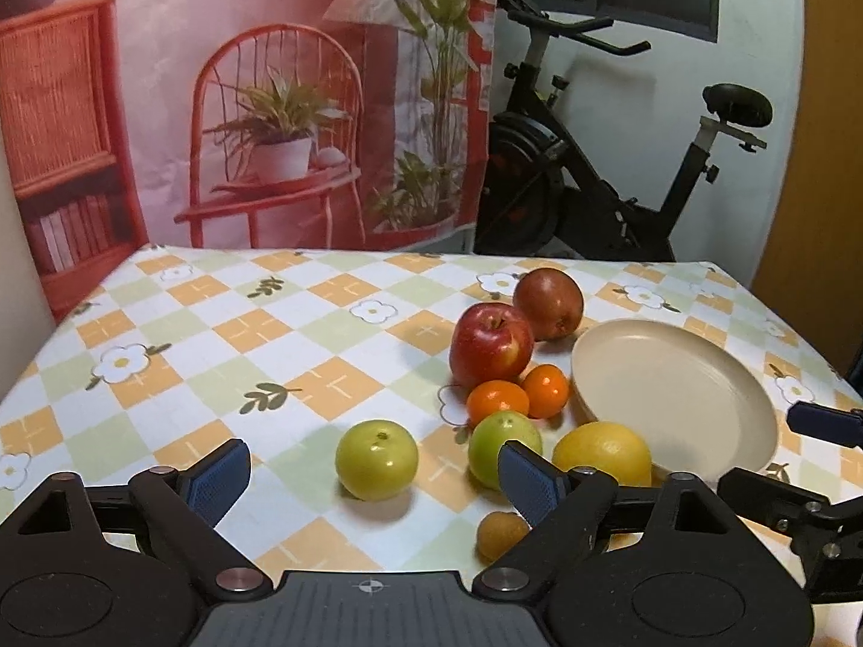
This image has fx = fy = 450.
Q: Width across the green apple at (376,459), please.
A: around 4.5 cm
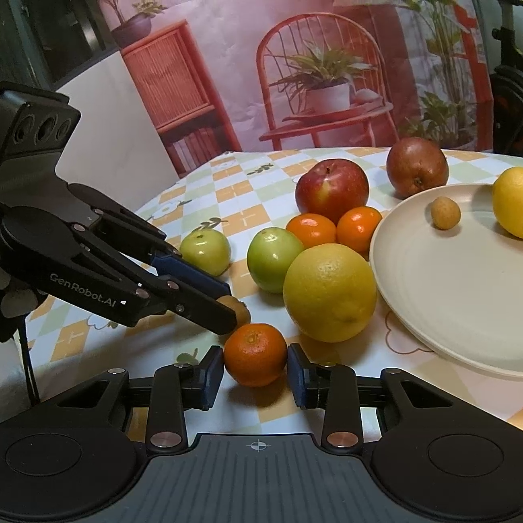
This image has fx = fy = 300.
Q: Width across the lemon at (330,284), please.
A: around 5.2 cm
